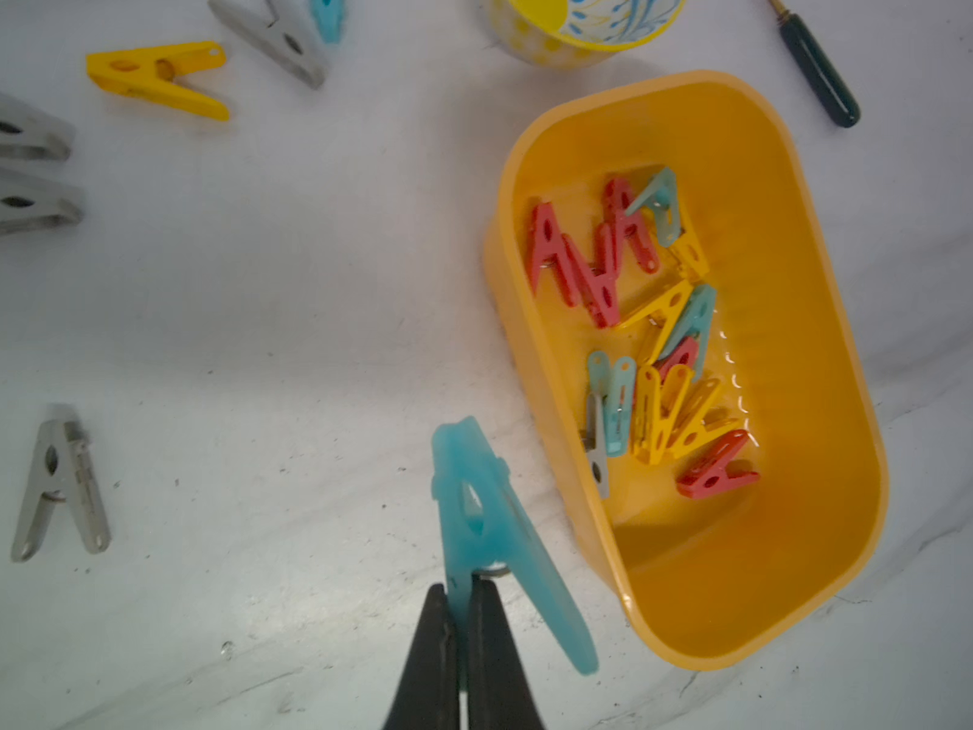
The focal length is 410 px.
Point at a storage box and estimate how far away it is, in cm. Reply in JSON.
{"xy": [736, 569], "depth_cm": 22.8}
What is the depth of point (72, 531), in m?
0.18
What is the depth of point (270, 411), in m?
0.20
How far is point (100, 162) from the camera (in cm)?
18.4
